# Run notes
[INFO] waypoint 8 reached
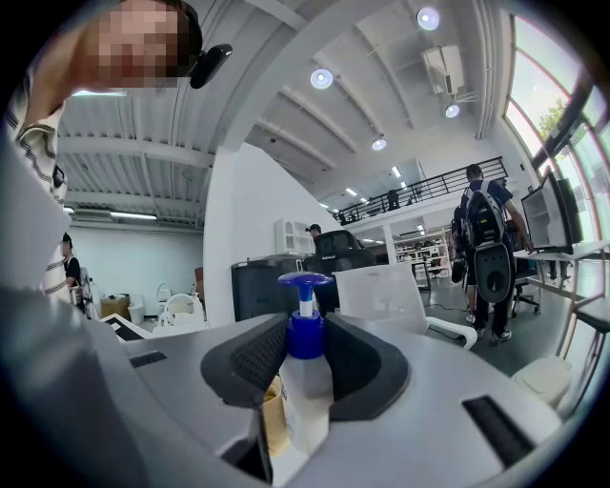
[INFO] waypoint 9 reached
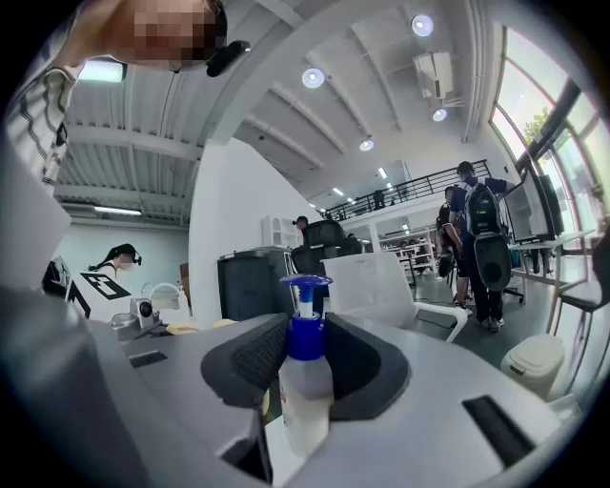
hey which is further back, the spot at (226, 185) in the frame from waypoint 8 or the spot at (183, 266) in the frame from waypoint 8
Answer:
spot at (183, 266) in the frame from waypoint 8
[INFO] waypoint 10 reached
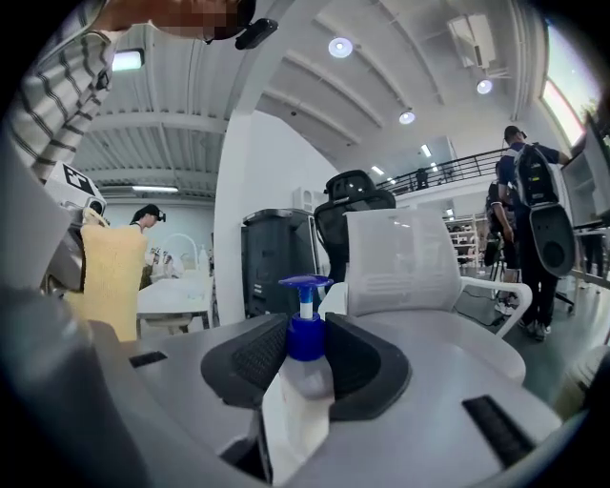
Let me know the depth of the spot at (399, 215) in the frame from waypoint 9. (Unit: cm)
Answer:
466
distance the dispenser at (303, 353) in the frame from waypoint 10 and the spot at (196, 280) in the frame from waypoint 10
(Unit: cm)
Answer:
129
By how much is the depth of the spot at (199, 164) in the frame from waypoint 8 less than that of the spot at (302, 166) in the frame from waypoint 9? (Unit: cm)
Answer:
469
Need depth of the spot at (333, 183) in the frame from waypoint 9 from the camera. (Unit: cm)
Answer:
632
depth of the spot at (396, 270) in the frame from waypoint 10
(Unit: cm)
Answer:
51
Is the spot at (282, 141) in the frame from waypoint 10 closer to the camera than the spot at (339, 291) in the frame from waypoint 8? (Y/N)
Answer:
N
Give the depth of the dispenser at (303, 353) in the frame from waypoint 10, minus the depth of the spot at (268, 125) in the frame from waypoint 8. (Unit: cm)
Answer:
-395
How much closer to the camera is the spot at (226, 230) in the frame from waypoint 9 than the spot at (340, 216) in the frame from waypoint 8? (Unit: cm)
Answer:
466
